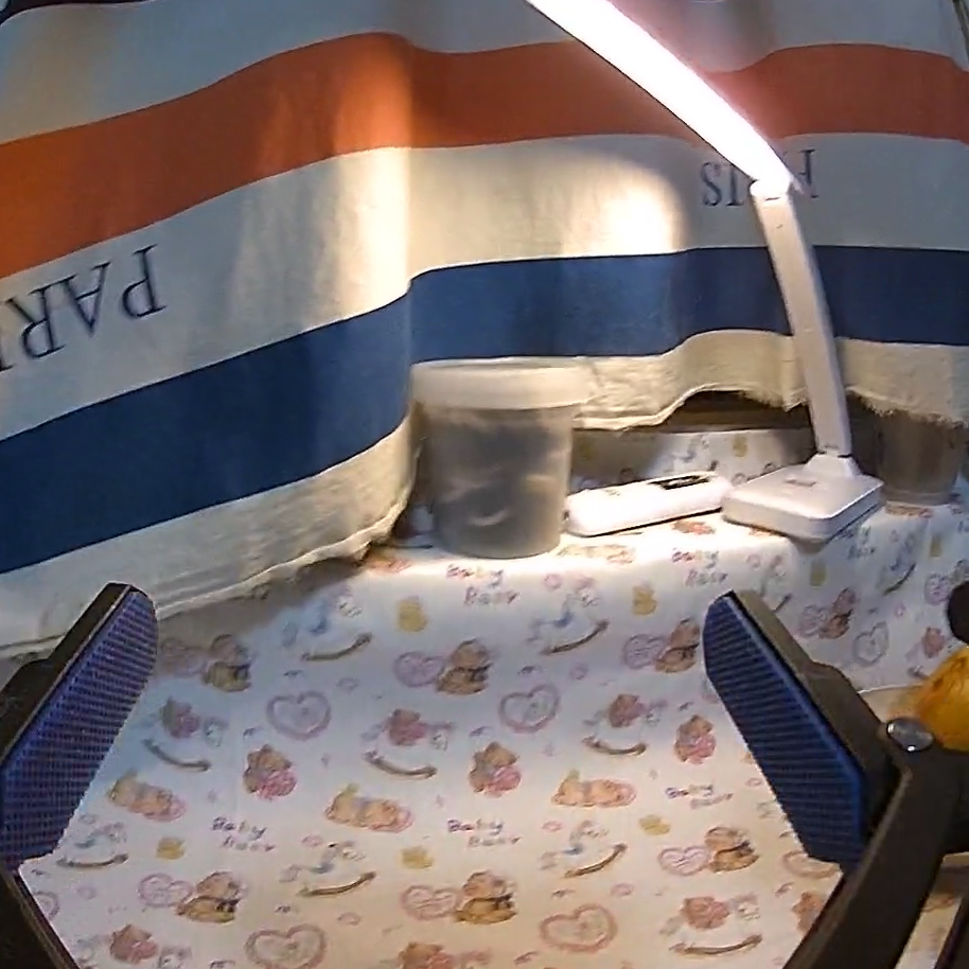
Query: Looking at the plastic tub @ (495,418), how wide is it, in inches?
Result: 3.2 inches
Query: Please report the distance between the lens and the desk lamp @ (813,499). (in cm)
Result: 36.7 centimeters
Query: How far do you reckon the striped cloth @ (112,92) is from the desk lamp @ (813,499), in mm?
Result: 476 millimeters
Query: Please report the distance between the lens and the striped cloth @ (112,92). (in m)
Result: 0.277 meters
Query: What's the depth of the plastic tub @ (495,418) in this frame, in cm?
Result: 34.4 centimeters
